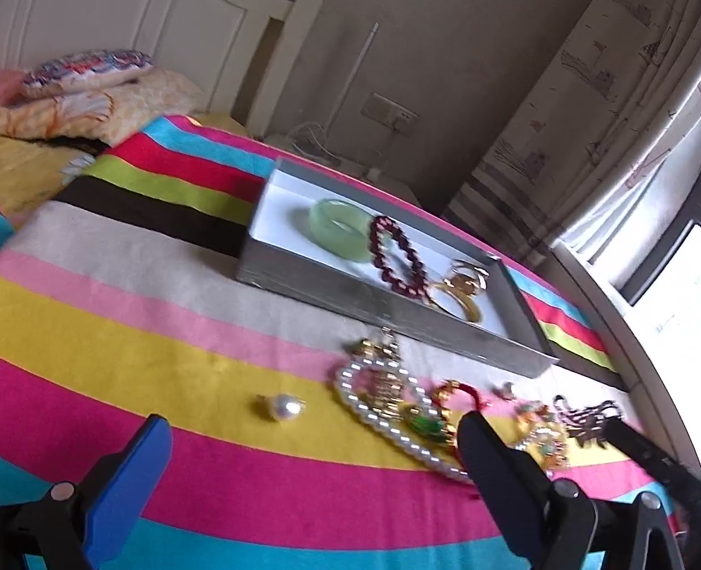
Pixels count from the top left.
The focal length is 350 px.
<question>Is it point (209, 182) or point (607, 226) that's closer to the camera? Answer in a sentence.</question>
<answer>Looking at point (209, 182) and point (607, 226), what sits nearer the lens is point (209, 182).</answer>
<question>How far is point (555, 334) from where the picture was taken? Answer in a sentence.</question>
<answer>From the lens, point (555, 334) is about 42.0 centimetres away.</answer>
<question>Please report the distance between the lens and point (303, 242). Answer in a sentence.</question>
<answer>In this image, the depth of point (303, 242) is roughly 27.7 centimetres.</answer>
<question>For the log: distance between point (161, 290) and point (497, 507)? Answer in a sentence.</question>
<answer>A string stretched from point (161, 290) to point (497, 507) would measure 18.9 centimetres.</answer>
